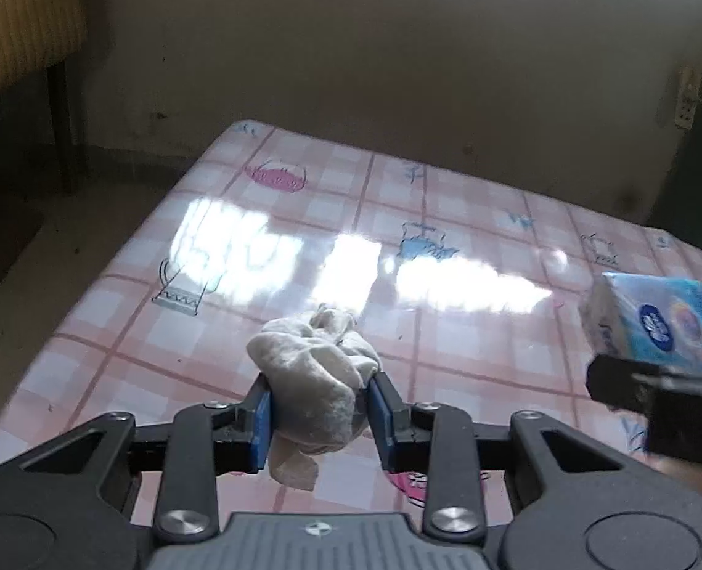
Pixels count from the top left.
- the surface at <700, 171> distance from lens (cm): 91.6
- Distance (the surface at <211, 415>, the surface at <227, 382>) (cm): 17.8
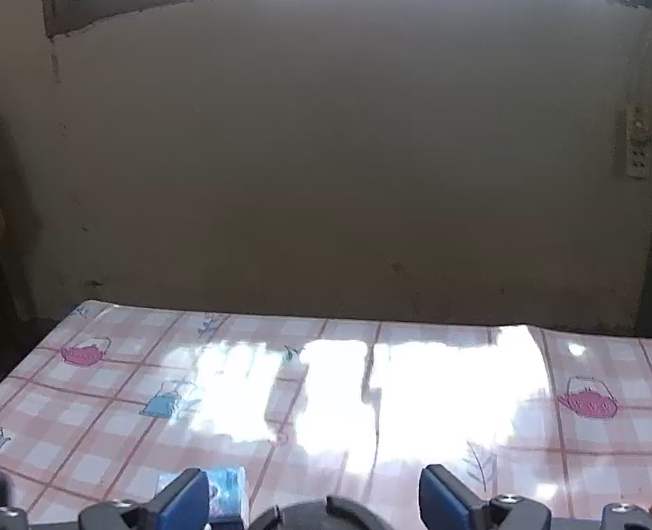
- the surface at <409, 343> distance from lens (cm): 56.1
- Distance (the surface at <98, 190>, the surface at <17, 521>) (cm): 125.1
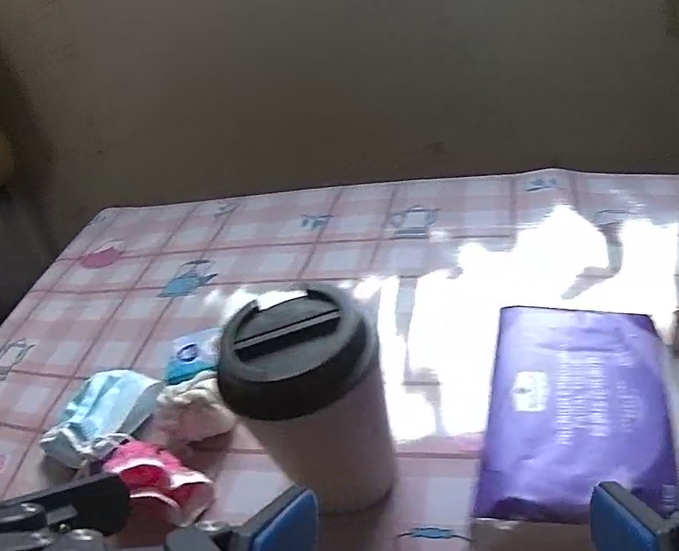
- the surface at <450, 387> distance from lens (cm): 38.4
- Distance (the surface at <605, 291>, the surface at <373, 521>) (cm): 26.3
